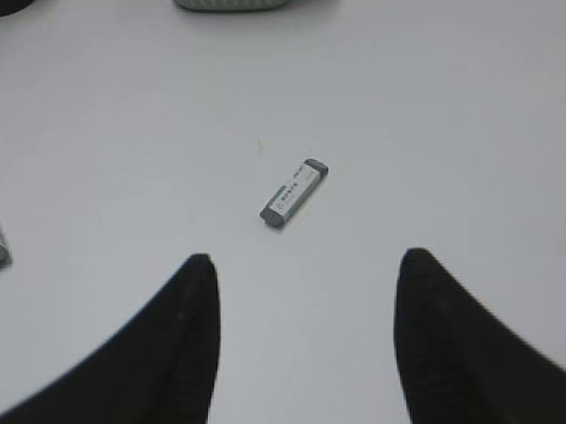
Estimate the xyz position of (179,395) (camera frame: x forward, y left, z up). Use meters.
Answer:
(0.093, 0.016, -0.028)

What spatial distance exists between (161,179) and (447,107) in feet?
0.736

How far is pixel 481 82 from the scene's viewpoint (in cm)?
46.0

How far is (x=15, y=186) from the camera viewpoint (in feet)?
1.454

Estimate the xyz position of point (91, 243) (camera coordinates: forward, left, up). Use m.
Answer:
(0.412, 0.129, -0.021)

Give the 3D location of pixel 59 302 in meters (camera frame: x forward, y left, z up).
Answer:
(0.390, 0.142, -0.057)

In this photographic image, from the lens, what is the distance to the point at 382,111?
453 millimetres

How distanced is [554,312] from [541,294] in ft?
0.042

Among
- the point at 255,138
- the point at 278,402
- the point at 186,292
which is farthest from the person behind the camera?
the point at 255,138

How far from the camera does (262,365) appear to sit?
356mm

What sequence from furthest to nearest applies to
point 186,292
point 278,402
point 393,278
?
point 393,278, point 278,402, point 186,292

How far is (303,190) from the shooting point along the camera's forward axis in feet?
1.337

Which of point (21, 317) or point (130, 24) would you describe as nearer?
point (21, 317)

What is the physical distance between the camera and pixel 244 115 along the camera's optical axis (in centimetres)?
46.2

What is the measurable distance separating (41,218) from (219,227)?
0.126 meters

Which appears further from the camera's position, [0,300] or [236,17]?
[236,17]

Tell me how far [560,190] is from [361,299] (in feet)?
0.532

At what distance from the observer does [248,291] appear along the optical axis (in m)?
0.382

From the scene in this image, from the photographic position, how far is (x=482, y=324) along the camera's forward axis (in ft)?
0.291

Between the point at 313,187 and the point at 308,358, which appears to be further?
the point at 313,187

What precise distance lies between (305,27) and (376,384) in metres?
0.313

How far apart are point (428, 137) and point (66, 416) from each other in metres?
0.396

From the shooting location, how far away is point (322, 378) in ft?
1.144
